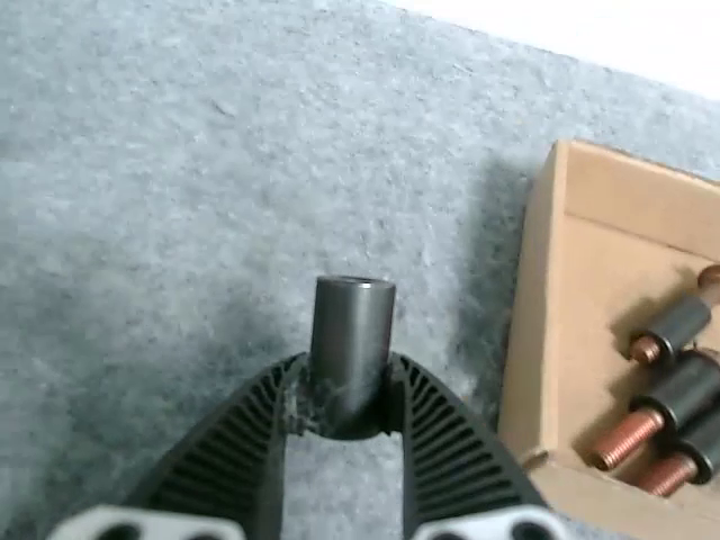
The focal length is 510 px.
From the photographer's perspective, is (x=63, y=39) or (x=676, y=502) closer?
(x=676, y=502)

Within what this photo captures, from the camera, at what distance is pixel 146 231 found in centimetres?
20.9

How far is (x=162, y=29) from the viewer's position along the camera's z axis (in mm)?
307

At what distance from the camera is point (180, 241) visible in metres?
0.209

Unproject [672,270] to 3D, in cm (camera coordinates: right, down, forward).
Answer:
(14.8, 0.0, 25.2)

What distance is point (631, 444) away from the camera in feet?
0.590

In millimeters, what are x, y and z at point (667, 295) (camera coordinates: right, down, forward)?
(139, 12, 241)

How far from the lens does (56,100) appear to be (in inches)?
9.84

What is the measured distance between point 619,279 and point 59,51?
31.5 cm

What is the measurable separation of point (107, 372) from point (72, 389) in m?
0.011

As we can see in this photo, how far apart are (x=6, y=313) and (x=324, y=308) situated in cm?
13.3

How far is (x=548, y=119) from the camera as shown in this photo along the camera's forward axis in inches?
12.73

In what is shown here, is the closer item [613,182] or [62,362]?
[62,362]

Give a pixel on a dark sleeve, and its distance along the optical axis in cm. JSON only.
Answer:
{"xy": [352, 321], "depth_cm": 11.1}

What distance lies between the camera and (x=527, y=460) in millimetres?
149

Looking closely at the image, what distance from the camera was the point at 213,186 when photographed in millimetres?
232

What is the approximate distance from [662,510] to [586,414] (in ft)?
0.166

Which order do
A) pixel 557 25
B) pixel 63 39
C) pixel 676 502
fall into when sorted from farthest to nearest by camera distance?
pixel 557 25
pixel 63 39
pixel 676 502
